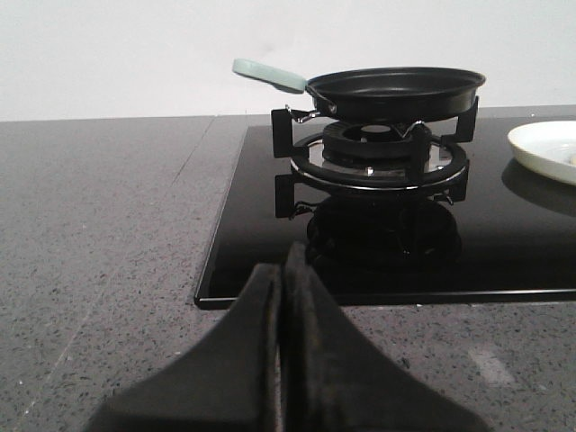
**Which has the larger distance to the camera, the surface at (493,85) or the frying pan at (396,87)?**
the surface at (493,85)

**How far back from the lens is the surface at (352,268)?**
28.2 centimetres

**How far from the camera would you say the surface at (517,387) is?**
19.5 centimetres

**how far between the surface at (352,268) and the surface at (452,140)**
26.0 centimetres

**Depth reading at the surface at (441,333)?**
22.7 centimetres

